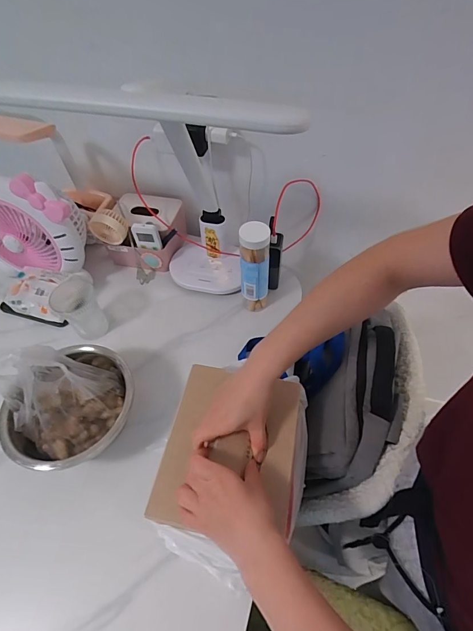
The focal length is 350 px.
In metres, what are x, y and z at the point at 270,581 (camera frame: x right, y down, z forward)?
(0.031, 0.233, 0.316)

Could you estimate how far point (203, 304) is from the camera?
2.587 ft

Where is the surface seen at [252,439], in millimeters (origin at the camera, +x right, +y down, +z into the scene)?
(22, 160, 458)

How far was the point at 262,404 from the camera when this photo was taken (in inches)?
17.11

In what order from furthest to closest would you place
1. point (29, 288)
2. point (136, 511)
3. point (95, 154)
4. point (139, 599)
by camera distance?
point (95, 154)
point (29, 288)
point (136, 511)
point (139, 599)

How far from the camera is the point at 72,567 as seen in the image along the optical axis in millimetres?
526

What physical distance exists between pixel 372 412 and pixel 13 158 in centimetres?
96.1

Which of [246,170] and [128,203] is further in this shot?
[128,203]

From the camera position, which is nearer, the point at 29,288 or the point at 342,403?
the point at 342,403

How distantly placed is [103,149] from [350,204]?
1.953 feet

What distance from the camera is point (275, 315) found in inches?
29.96

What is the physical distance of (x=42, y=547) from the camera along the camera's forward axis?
1.770 ft

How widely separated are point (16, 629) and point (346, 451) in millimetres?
491

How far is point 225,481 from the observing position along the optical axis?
398 mm

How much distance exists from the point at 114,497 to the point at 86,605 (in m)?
0.127

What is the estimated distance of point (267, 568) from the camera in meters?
0.325

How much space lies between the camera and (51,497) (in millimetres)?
571

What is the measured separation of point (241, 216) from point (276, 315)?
279mm

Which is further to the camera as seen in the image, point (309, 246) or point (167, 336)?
point (309, 246)

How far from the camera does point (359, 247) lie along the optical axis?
0.897m

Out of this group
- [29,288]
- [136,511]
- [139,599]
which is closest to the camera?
[139,599]

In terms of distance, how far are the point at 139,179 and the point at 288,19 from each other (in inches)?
24.39

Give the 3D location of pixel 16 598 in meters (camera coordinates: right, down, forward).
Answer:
(-0.297, 0.383, 0.507)
